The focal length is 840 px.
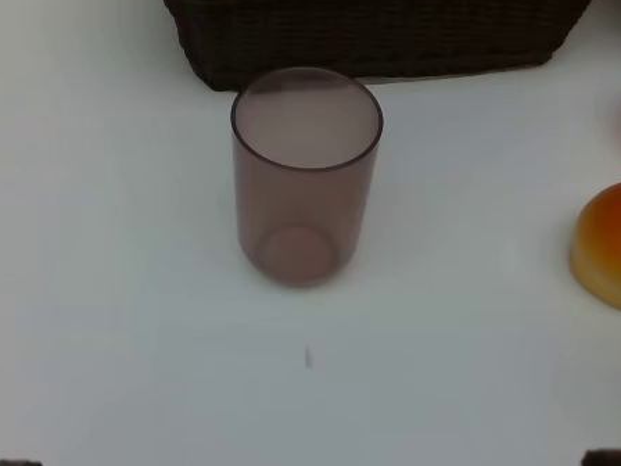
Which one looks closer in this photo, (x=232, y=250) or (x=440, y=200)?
(x=232, y=250)

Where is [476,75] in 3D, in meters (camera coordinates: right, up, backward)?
(0.106, 0.101, -0.552)

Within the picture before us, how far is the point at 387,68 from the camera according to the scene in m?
0.533

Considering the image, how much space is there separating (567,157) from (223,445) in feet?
0.901

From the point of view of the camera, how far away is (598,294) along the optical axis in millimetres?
440

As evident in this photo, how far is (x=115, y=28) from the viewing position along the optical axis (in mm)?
559

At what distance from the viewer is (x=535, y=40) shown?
20.92 inches

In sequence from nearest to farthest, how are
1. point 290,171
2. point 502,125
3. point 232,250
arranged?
point 290,171 → point 232,250 → point 502,125

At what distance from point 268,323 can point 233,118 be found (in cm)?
10.8

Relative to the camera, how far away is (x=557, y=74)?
0.558 m

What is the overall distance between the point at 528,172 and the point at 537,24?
0.300 ft

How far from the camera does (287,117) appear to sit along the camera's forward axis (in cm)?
39.9

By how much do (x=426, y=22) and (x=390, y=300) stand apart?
0.173 meters

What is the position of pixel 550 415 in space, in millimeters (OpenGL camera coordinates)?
(113, -86, -396)

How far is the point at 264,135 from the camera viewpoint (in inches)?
15.47

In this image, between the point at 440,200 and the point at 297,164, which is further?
the point at 440,200

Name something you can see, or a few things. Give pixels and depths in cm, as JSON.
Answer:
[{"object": "dark basket", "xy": [380, 9], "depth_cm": 48.6}, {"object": "upright cup", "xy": [305, 174], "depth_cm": 35.4}]

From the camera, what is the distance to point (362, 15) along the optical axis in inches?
19.25
